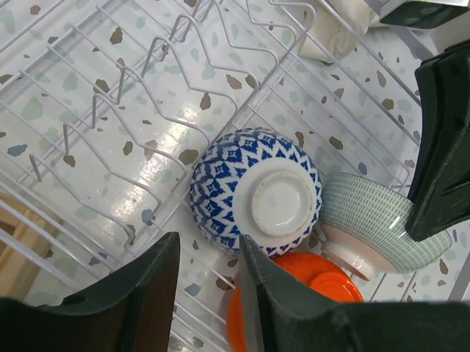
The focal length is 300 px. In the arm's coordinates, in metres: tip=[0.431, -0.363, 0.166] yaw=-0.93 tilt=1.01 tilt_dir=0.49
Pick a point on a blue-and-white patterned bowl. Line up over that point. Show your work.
Blue-and-white patterned bowl: at (256, 187)
Where the gripper would land: (177, 237)
Gap right in the image ≈ 0.047 m
Gap up in the image ≈ 0.038 m
Image right, in the arm's axes = (cos(yaw), sin(yaw)) = (cos(-0.93), sin(-0.93)) = (0.598, -0.802)
Image up, in the arm's axes = (-sin(yaw), cos(yaw)) = (0.802, 0.598)
Move = gap right × image right + gap up × image up = 0.047 × (0.598, -0.802) + 0.038 × (0.802, 0.598) = (0.059, -0.015) m
Target = tip + move = (0.431, -0.363) + (0.059, -0.015) = (0.490, -0.378) m
Length of the move = √(0.059² + (-0.015)²) = 0.061 m
Lined up to begin with (within 0.02 m)? 0.061 ≥ 0.02, so no
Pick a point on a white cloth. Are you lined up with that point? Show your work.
White cloth: at (328, 31)
Where the gripper would land: (177, 237)
Gap right in the image ≈ 0.158 m
Gap up in the image ≈ 0.227 m
Image right, in the arm's axes = (cos(yaw), sin(yaw)) = (cos(-0.93), sin(-0.93)) = (0.598, -0.802)
Image up, in the arm's axes = (-sin(yaw), cos(yaw)) = (0.802, 0.598)
Move = gap right × image right + gap up × image up = 0.158 × (0.598, -0.802) + 0.227 × (0.802, 0.598) = (0.277, 0.009) m
Target = tip + move = (0.431, -0.363) + (0.277, 0.009) = (0.708, -0.354) m
Length of the move = √(0.277² + 0.009²) = 0.277 m
Lined up (within 0.02 m)? 0.277 ≥ 0.02, so no
